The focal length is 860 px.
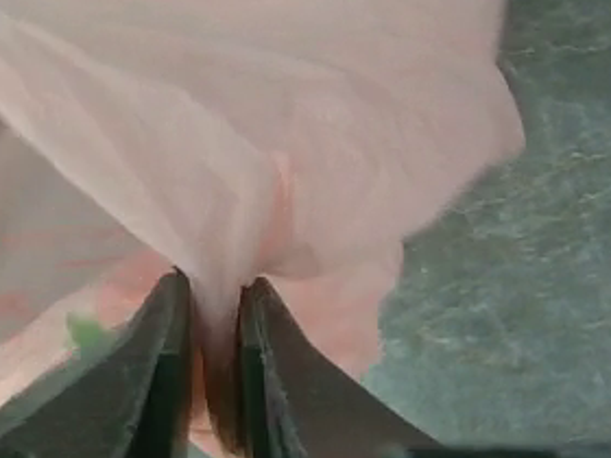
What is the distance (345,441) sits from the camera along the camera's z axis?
0.264 feet

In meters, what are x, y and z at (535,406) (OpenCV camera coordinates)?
(0.106, 0.082, 0.415)

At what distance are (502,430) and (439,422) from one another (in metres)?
0.030

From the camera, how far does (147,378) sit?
0.097 metres

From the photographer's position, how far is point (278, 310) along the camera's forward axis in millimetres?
125

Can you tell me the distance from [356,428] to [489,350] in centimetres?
34.8

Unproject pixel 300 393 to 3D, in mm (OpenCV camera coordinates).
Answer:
(-1, 18, 93)

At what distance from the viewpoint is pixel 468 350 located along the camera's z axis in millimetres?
424

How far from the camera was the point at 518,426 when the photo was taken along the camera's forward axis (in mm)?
418

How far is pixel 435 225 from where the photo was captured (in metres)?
0.427

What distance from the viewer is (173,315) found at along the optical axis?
123 millimetres

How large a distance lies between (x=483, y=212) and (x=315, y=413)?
13.50 inches

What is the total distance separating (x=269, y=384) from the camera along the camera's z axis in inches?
3.79

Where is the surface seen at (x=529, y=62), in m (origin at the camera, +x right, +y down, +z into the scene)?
(0.105, -0.079, 0.410)

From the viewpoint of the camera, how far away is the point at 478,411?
423 millimetres
